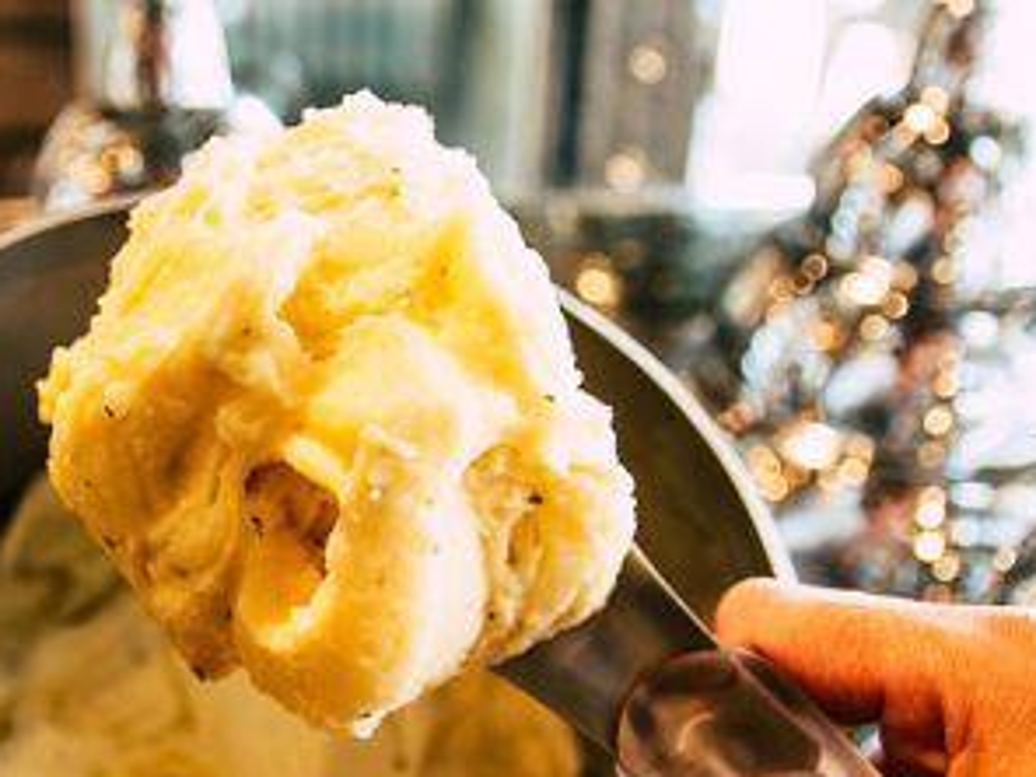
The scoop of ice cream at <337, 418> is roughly 8.2 centimetres across.
